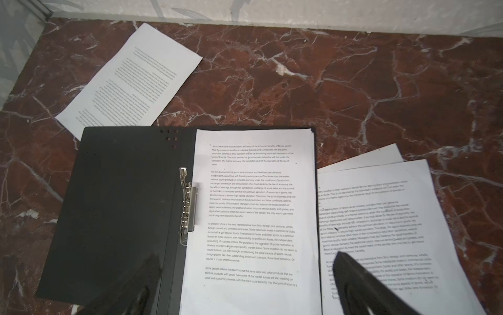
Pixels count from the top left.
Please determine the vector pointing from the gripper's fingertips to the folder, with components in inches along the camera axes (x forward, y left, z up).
(9.3, 8.6, -1.9)
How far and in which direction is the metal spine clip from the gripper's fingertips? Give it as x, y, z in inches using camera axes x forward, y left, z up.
(9.0, 3.9, -0.2)
